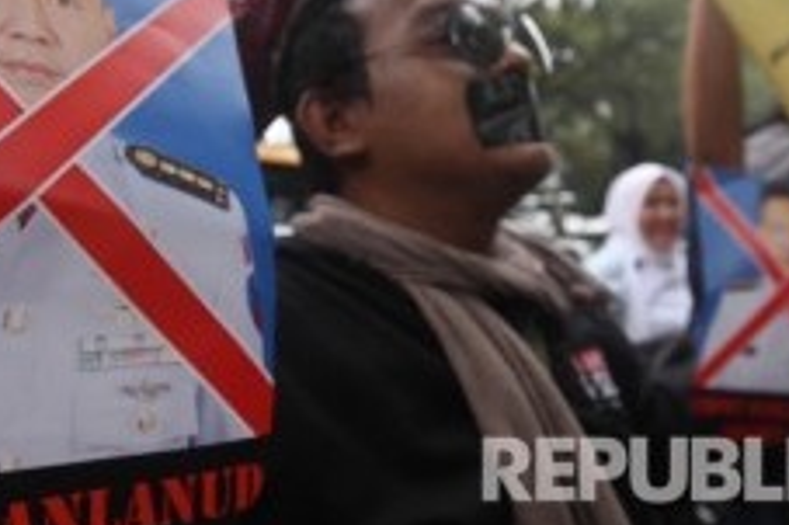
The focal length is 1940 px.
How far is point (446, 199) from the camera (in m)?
1.165
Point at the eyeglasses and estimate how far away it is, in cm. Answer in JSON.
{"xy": [484, 36], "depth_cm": 117.5}
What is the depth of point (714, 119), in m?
1.432
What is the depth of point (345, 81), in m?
1.203
